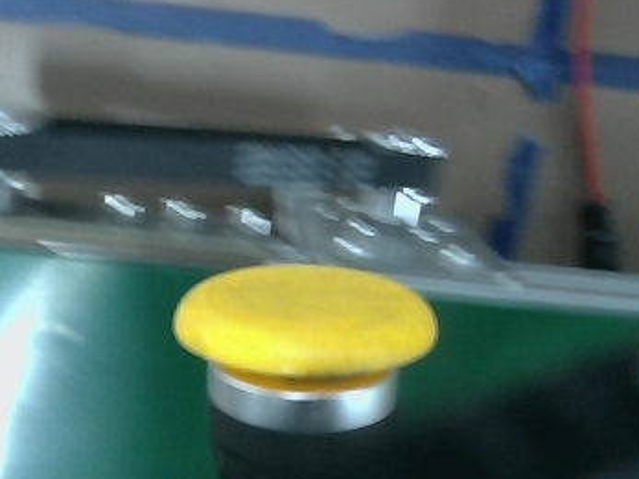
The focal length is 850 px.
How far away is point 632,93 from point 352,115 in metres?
0.08

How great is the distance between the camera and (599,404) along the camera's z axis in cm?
11.6

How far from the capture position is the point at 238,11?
241 mm

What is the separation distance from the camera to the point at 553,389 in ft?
0.39

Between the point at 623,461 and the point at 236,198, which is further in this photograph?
the point at 236,198

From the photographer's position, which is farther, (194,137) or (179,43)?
(179,43)

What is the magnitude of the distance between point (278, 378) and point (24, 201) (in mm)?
92

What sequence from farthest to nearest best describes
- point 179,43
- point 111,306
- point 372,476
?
point 179,43
point 111,306
point 372,476

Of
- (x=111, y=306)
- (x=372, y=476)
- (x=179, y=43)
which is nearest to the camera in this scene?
(x=372, y=476)

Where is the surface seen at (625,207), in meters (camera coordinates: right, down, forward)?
(0.091, -0.010, 0.267)

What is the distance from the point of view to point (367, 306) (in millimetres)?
128

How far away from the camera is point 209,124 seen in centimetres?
24.8

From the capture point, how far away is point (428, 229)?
220 millimetres

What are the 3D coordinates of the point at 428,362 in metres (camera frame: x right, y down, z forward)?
(0.024, 0.028, 0.196)

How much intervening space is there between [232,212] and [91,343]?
0.144 feet

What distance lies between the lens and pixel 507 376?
0.20 meters

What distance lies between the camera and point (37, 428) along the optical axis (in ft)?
0.63

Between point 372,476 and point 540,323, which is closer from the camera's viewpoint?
point 372,476

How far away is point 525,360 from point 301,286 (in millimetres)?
86

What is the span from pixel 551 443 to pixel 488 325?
85 millimetres

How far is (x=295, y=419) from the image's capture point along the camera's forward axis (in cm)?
12.0

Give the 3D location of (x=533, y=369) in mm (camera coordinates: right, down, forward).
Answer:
(48, 30, 200)
